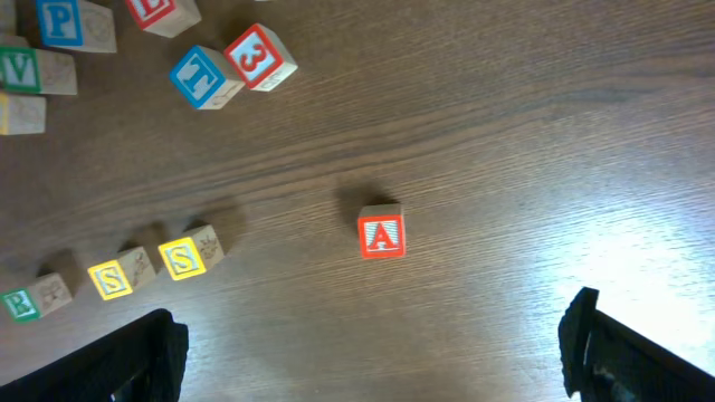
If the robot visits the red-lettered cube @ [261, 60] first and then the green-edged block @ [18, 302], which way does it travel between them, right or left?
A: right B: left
B
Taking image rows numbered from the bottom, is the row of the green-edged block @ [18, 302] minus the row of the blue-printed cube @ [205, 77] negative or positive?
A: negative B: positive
A
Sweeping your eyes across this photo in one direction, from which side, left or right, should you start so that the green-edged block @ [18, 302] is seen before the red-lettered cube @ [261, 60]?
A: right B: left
B
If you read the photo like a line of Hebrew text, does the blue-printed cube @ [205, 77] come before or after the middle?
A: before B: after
B
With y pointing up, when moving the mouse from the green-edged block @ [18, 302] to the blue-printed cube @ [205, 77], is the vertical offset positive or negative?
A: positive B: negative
A
